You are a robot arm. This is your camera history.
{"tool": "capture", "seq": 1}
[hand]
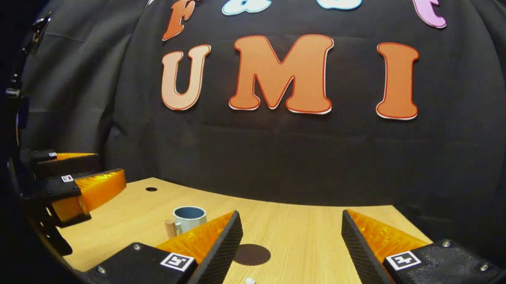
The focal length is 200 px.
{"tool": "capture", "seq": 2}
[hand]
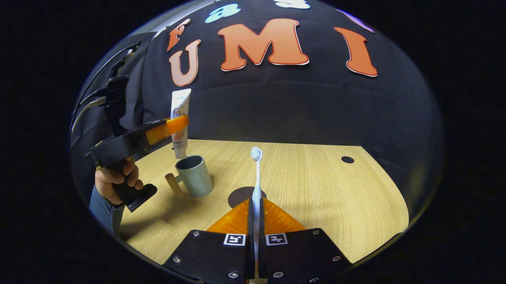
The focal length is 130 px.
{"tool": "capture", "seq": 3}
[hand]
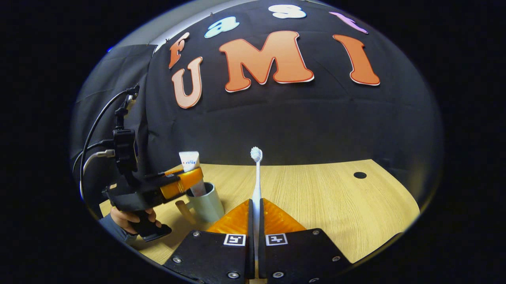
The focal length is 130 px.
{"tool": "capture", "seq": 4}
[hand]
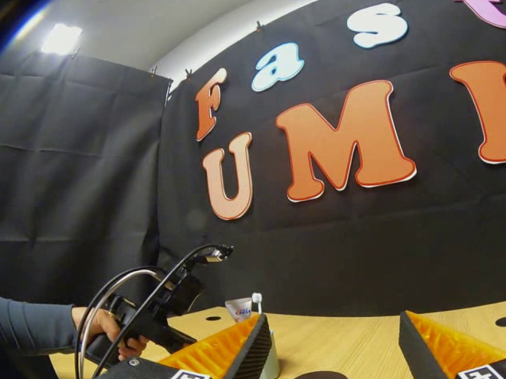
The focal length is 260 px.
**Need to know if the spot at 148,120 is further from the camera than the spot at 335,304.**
yes

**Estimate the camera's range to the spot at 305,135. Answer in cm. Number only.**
68.8

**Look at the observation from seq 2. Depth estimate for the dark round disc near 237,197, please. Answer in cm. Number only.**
27.1

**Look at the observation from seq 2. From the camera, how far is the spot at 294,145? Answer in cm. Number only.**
51.9

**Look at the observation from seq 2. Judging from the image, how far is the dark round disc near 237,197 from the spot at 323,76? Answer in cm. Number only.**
50.6

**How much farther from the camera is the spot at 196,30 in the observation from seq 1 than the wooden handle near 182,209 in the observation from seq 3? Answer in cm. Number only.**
53.4

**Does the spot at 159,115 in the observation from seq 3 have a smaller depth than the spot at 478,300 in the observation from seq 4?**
no

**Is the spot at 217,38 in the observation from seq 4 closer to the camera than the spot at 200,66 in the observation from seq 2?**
no

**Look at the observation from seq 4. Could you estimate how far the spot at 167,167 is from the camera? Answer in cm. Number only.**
120.8

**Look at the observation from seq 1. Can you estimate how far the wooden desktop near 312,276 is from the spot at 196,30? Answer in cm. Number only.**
103.7

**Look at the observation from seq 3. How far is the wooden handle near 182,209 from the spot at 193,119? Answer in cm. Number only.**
55.7

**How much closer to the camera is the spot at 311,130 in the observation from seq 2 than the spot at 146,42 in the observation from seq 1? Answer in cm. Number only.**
37.7

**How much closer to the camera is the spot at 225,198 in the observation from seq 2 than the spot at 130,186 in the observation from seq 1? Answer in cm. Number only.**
45.1

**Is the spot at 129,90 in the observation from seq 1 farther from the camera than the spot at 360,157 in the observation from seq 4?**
yes

